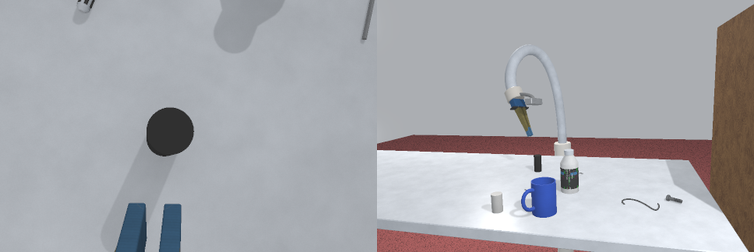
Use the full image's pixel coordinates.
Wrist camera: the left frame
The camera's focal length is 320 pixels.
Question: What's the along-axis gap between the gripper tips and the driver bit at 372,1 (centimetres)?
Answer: 22.0 cm more.

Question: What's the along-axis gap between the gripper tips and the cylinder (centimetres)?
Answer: 8.3 cm more.

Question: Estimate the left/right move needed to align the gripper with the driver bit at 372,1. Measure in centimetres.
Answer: Maybe 18.0 cm to the right.

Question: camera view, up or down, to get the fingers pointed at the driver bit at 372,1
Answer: It has to go up to point at the driver bit at 372,1.

